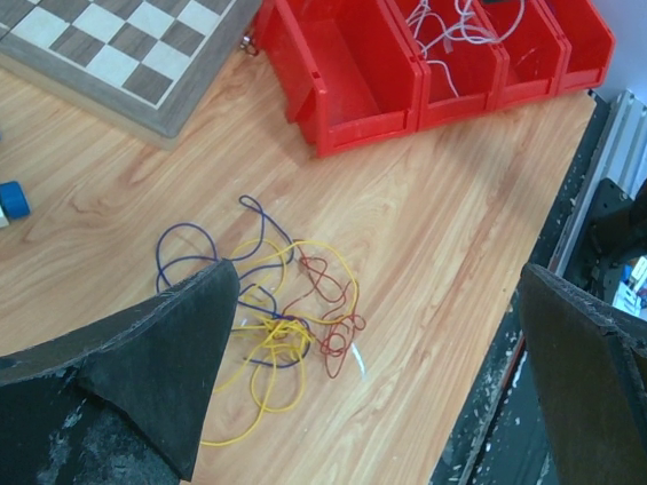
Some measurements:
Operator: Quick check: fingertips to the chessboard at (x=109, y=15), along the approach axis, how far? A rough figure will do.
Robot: Approximately 0.32 m.
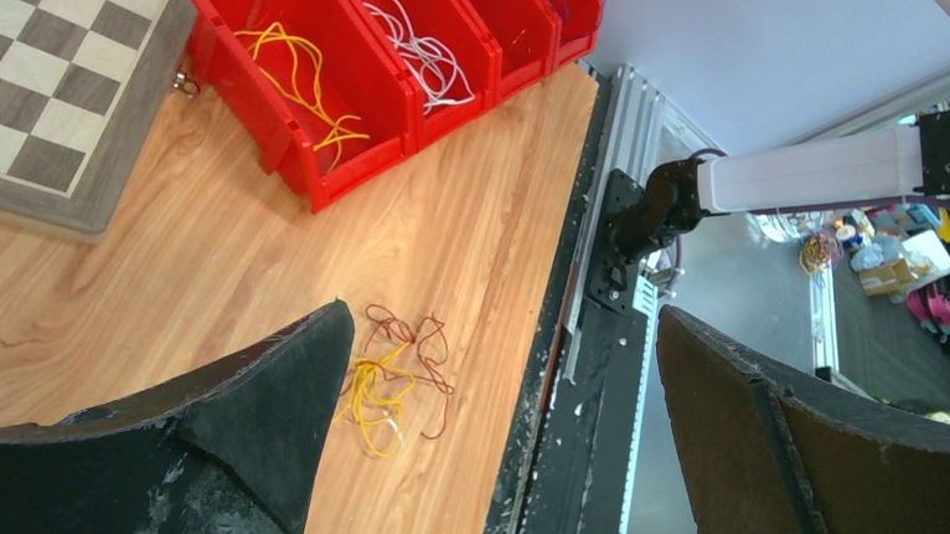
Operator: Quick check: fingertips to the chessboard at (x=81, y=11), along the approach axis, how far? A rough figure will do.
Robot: Approximately 0.29 m.
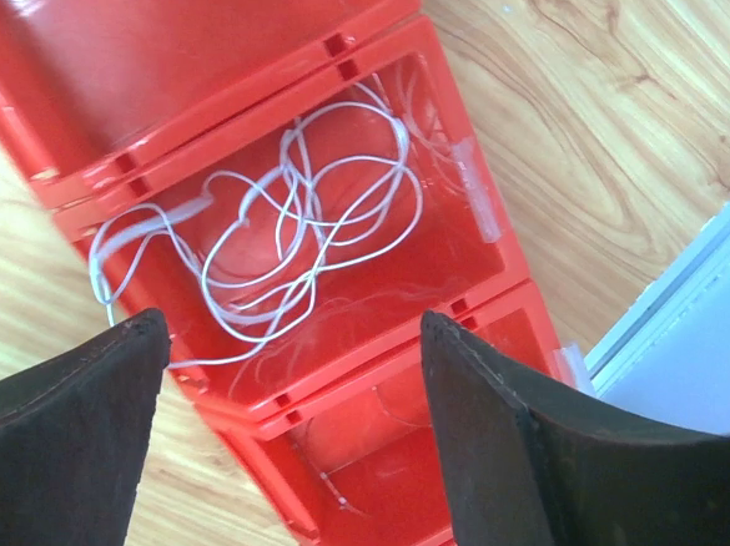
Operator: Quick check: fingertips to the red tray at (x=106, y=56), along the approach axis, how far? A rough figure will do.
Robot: Approximately 0.15 m.
